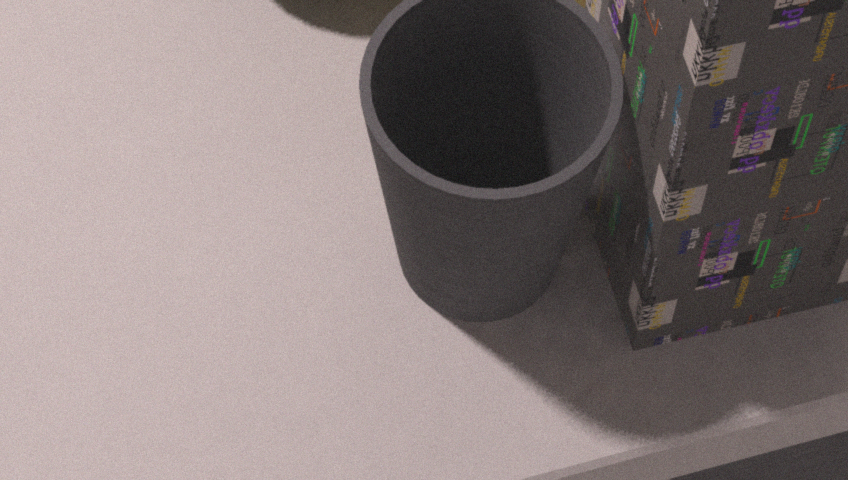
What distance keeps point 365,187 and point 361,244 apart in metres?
0.020

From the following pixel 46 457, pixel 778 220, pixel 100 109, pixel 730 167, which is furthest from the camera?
pixel 100 109

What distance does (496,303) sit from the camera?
61.0 centimetres

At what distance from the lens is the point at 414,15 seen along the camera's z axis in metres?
0.567

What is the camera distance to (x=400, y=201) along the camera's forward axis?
0.565m

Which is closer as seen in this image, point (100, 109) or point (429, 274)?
point (429, 274)

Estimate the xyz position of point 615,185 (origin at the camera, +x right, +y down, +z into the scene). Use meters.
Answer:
(0.054, -0.015, 0.594)

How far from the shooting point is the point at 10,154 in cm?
64.9

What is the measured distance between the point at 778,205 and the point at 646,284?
0.151 feet

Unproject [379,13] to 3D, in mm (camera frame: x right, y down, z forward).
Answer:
(-14, -72, 675)

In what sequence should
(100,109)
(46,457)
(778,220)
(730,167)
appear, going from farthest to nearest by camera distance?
(100,109), (46,457), (778,220), (730,167)

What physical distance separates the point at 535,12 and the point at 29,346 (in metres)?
0.178

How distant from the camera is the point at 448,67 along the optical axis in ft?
1.947

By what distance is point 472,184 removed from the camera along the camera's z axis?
64.1 centimetres

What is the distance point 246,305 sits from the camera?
626 millimetres

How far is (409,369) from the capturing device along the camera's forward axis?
24.31 inches

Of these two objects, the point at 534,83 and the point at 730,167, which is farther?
the point at 534,83

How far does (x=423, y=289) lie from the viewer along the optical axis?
61.7 centimetres

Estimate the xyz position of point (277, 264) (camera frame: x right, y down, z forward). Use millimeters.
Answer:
(-44, 7, 633)

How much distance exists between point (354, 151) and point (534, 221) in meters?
0.110

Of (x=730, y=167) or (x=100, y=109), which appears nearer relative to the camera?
(x=730, y=167)

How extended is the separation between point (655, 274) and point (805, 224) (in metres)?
0.042

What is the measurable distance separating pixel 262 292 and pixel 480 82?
9.1 cm
